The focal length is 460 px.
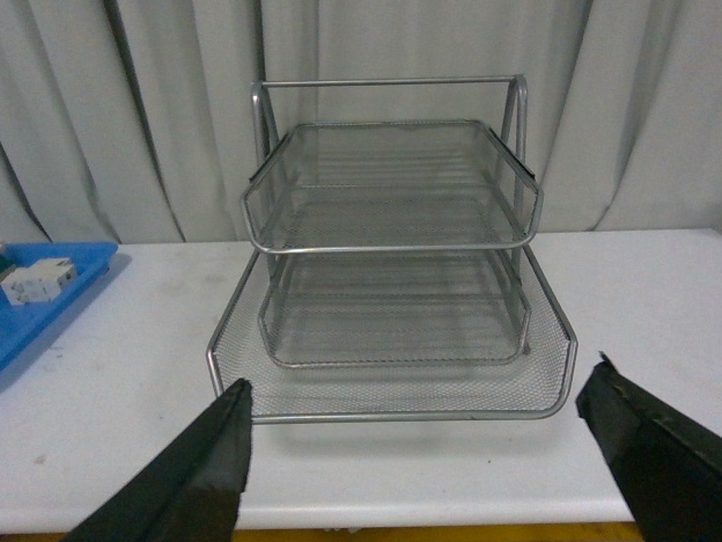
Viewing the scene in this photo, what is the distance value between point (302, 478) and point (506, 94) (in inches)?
21.13

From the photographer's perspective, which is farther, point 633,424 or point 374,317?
point 374,317

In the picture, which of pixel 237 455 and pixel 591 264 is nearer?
pixel 237 455

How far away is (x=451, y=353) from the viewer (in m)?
0.510

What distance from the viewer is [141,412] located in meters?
0.452

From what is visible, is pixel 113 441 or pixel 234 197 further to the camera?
pixel 234 197

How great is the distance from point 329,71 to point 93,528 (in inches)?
24.72

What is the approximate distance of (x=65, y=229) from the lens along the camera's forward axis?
0.750m

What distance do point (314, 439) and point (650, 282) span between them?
0.501 m

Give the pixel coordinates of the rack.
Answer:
(390,272)

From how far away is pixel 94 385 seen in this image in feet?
1.599

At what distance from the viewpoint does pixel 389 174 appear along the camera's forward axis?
0.692m

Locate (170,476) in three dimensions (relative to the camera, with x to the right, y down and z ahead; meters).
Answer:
(-0.029, 0.032, 0.070)

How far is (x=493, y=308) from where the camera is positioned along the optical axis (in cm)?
57.9

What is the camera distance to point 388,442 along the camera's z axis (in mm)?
409

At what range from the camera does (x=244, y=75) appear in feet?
2.001

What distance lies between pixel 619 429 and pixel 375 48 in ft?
1.984

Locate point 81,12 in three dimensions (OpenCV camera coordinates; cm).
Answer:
(-34.2, -31.7, 56.5)
